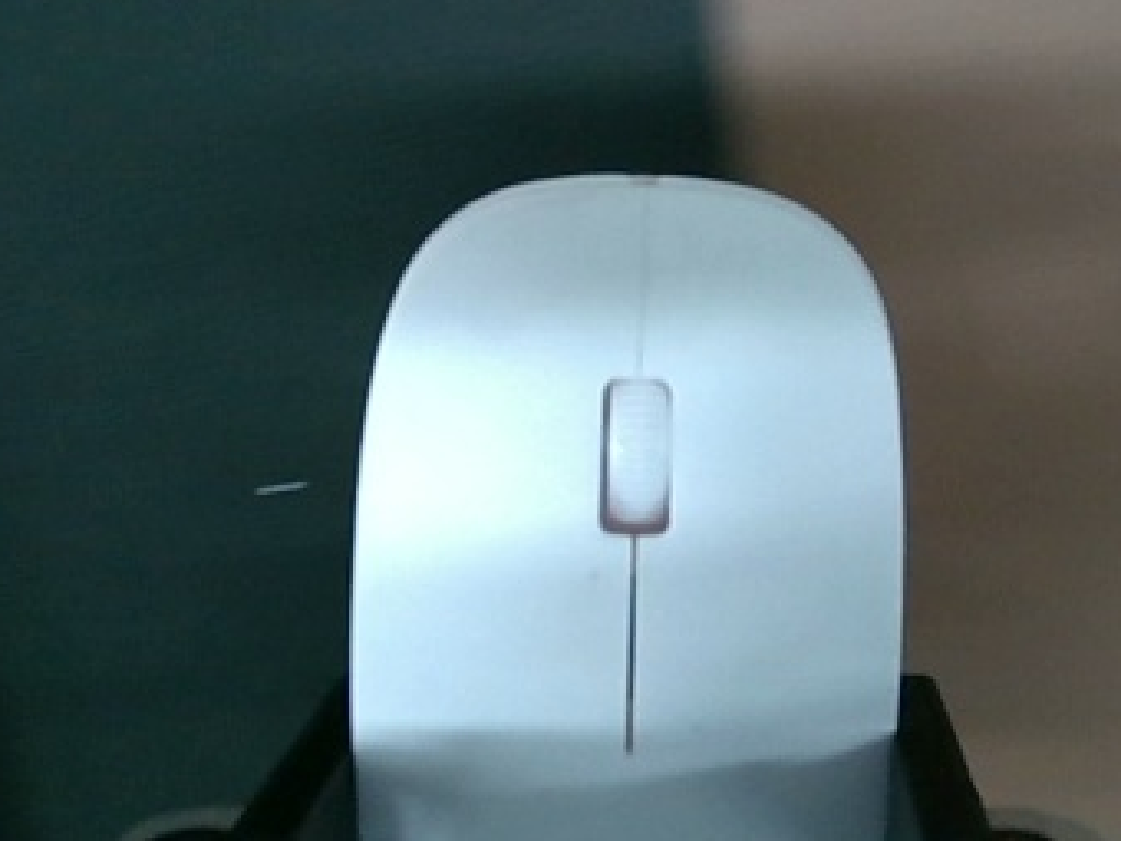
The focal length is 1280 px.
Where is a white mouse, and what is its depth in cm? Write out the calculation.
Pixel: (624, 562)
Opposite edges: (354, 603), (901, 603)
Apparent size = 901 − 354 = 547 px
True size ≈ 5.6 cm
Distance from the camera = focal length × true size ÷ apparent size = 1280 × 5.6 ÷ 547 = 13.1 cm
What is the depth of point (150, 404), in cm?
20.3
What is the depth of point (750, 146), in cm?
19.2
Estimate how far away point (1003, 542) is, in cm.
20.7
